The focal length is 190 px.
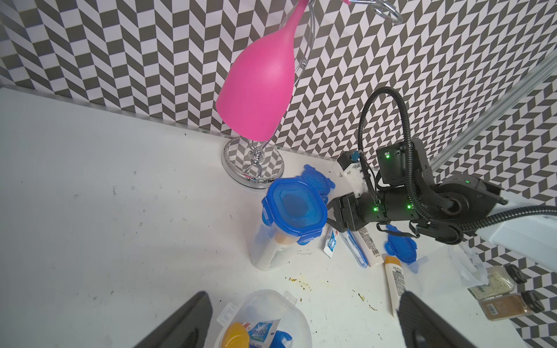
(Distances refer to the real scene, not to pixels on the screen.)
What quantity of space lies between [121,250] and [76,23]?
0.36 meters

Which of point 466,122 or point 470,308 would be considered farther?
point 466,122

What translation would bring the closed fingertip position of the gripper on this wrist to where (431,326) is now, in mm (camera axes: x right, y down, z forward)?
(48, -4, -26)

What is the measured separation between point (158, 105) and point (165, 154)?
0.12 meters

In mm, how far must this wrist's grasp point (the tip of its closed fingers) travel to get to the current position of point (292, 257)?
288

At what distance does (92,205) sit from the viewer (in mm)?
289

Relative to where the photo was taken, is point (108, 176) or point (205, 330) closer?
point (205, 330)

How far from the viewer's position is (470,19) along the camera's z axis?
447 mm

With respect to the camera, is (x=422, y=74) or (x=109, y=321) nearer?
(x=109, y=321)

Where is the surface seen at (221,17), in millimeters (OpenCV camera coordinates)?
(-136, -289, 354)

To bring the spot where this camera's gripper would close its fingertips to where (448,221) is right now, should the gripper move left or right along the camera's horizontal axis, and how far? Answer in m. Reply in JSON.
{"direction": "right", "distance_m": 0.204}

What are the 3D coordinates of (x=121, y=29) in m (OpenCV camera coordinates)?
(-0.300, -0.254, 0.336)

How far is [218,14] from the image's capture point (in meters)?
0.35

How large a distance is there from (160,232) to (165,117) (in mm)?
280

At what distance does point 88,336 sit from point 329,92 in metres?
0.57

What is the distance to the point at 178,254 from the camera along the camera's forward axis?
296 mm

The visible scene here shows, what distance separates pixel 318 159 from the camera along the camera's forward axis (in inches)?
23.51

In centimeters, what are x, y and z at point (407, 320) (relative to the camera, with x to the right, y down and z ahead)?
(4.6, 5.2, 8.2)

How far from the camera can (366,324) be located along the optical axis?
0.35 meters

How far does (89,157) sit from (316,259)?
436 mm

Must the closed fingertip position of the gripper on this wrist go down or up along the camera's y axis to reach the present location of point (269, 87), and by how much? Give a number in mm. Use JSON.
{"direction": "up", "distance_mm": 158}

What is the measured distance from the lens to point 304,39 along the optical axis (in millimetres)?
401

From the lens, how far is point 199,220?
0.34 metres

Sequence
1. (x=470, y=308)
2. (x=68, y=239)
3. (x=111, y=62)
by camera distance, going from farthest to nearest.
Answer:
(x=470, y=308), (x=111, y=62), (x=68, y=239)

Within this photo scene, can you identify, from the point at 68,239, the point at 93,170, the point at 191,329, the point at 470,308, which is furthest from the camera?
the point at 470,308

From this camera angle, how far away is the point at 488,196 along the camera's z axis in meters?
0.24

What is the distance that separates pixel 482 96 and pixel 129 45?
92.9cm
